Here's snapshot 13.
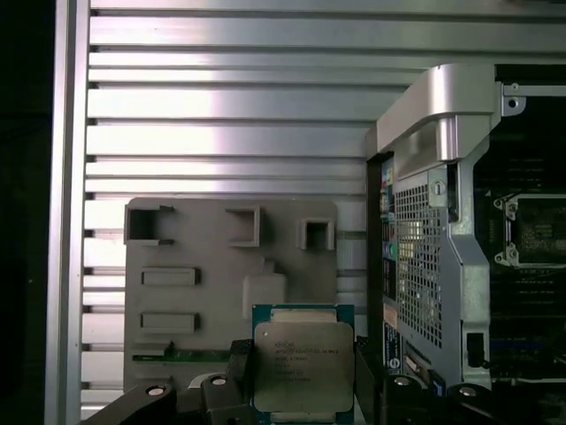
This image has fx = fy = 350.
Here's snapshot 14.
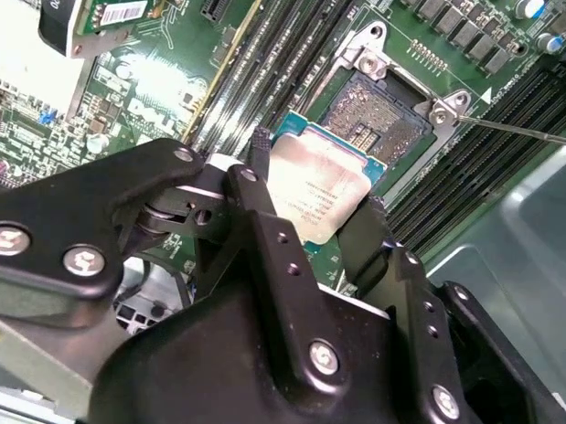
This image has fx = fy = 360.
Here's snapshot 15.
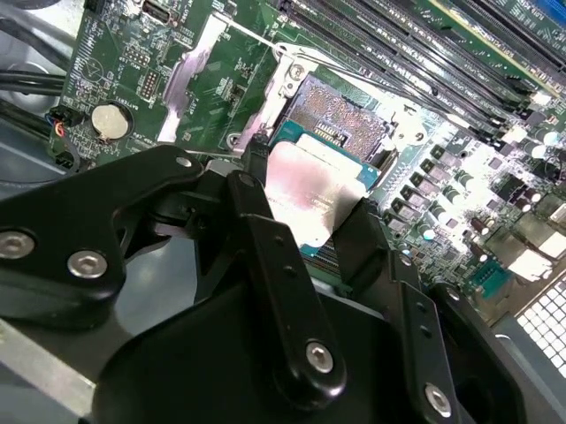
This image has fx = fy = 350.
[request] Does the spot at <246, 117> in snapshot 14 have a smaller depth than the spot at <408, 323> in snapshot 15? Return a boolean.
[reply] false
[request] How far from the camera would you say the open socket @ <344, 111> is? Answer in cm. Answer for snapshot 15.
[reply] 19.8
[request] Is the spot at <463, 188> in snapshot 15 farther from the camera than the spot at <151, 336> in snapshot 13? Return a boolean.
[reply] false
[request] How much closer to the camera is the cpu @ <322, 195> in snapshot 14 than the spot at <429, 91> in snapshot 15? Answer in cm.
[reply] 4.9
